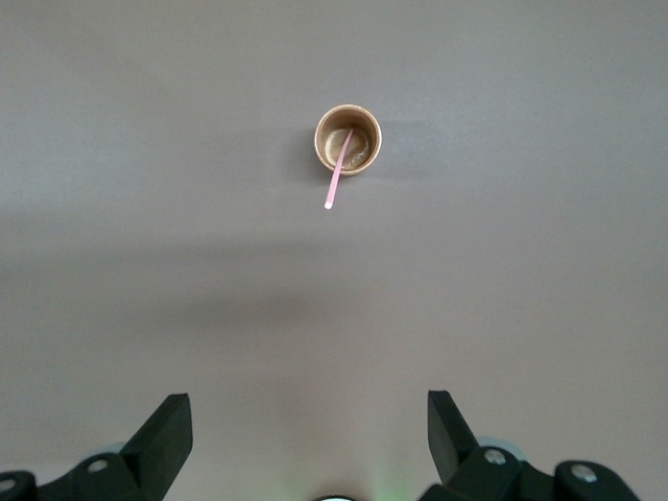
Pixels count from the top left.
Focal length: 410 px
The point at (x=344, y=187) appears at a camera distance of 61 centimetres.
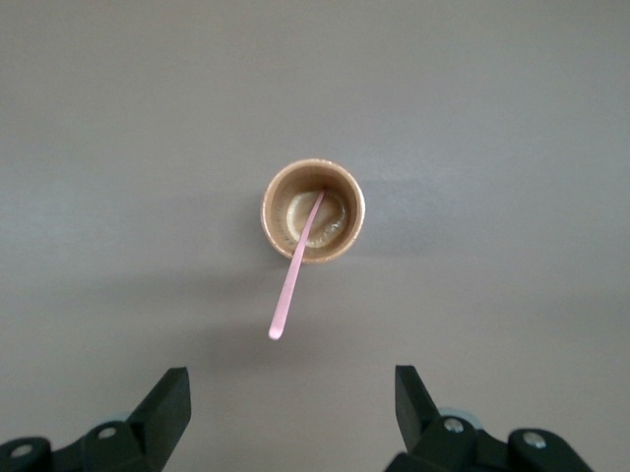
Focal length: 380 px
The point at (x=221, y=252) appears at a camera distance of 42 centimetres.
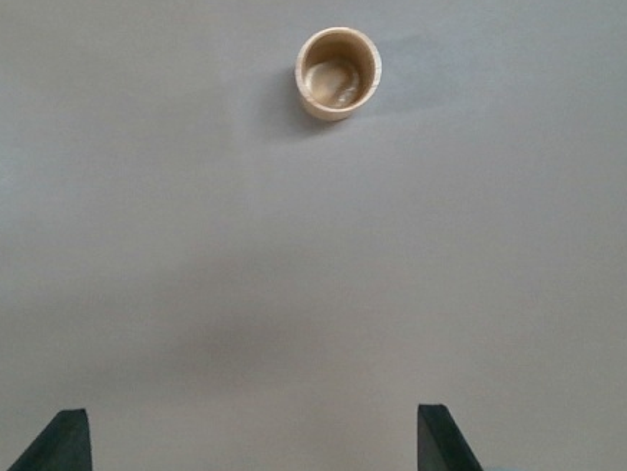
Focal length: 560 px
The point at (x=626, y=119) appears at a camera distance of 66 centimetres.
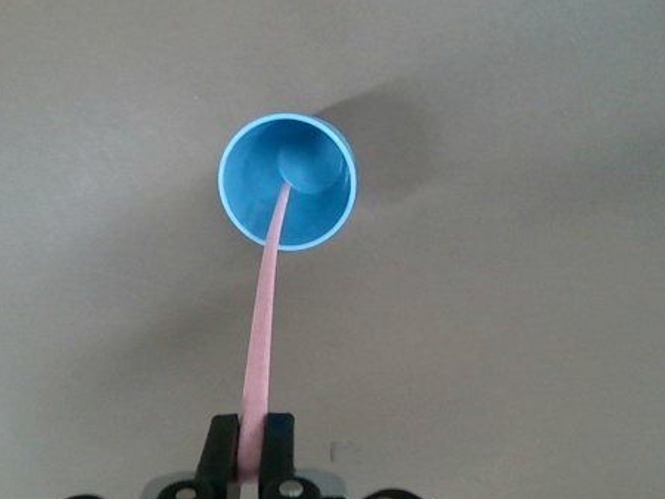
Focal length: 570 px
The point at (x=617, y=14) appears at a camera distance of 37 centimetres.
